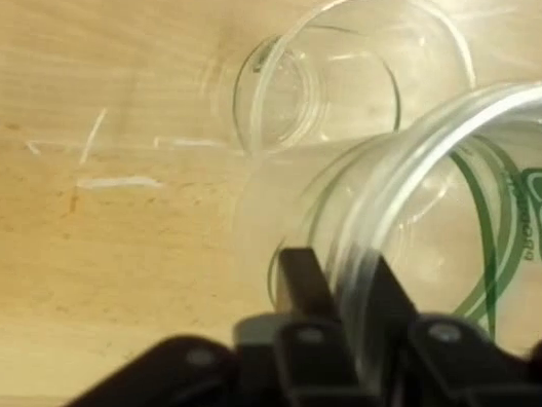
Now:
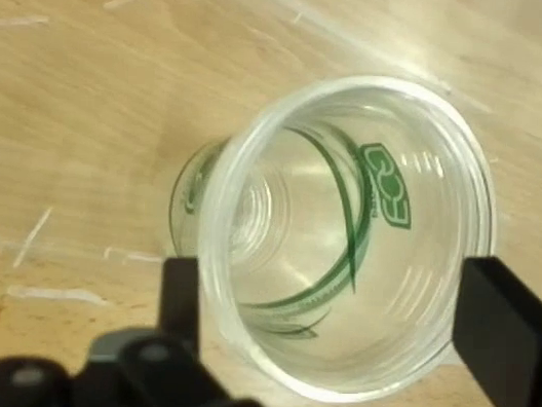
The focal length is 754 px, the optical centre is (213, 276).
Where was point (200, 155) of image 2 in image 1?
[227, 46]
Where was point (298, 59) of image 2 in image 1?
out of view
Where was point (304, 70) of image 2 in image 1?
out of view
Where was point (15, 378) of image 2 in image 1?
on the gripper
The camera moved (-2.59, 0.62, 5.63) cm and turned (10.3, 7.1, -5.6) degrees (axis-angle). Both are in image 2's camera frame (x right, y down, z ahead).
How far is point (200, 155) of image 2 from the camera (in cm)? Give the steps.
In image 1: (227, 46)
Lens distortion: small
Without the rotation = (227, 46) rotated by (-10.3, -7.1, 5.6) degrees = (150, 185)
Shift in x = 150 - 200 = -50 px
Pixels from centre = 150 - 213 = -63 px
Depth = (focal length × move right - pixels from centre × move ahead) / shift = (754 × (-2.59) - (-63) × 5.63) / (-50) = (-1952.86 - (-354.69)) / (-50) = -1598.17 / (-50) = 32.0 cm
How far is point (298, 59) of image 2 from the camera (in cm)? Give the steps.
In image 1: out of view, so can't triangulate
Depth by eye ≈ 33.2 cm
